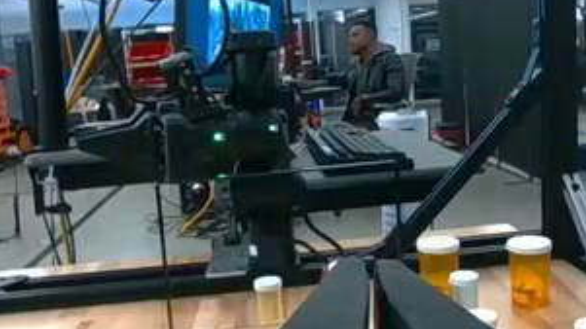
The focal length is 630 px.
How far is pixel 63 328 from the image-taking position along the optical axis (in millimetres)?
646

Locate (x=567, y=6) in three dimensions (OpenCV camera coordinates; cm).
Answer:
(31.3, -18.0, 71.0)

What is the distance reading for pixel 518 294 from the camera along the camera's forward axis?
61.2 cm

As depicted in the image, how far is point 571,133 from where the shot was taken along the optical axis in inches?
29.11

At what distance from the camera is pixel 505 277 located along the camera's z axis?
2.204 ft

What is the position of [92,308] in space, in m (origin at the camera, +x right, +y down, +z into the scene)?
(-0.216, 0.155, 0.683)

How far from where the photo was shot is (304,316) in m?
0.08

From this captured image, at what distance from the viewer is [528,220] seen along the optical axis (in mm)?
766

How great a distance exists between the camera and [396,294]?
0.09 metres

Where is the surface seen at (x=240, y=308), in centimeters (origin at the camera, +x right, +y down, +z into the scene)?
(-5.4, 14.9, 65.2)

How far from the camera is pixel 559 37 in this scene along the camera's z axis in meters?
0.72

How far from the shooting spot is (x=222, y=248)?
743 mm
